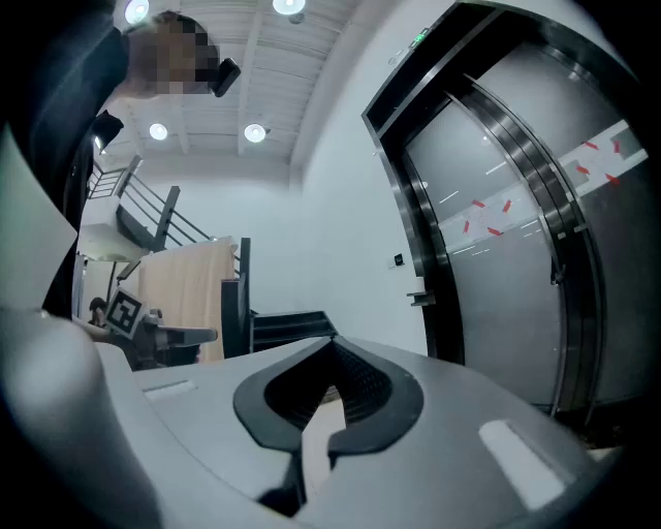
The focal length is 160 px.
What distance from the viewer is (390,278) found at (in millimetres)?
1333

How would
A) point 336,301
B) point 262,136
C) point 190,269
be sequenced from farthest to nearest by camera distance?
point 262,136, point 336,301, point 190,269

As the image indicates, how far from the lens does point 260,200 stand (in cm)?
408.1

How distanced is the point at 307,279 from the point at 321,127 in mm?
3698

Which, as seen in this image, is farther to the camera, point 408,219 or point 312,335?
point 312,335

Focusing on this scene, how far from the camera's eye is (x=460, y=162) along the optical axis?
0.858 meters

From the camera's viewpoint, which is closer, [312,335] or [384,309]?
[384,309]

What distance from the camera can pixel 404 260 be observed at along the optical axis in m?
1.199

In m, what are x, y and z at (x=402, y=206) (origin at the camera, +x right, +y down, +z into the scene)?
(0.562, -0.431, 1.157)

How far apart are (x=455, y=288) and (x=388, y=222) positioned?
785mm

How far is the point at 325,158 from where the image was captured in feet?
9.051

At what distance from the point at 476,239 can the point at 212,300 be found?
7.413 ft

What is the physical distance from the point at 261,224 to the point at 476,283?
4340 mm

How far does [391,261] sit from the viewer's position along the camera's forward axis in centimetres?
132.1

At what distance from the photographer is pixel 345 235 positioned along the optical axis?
207.4 cm

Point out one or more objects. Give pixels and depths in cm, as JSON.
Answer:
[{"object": "holder", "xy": [419, 298], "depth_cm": 99.3}]

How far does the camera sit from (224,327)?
112.1 centimetres

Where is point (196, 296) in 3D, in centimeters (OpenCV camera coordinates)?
(-138.7, 37.2, 127.7)
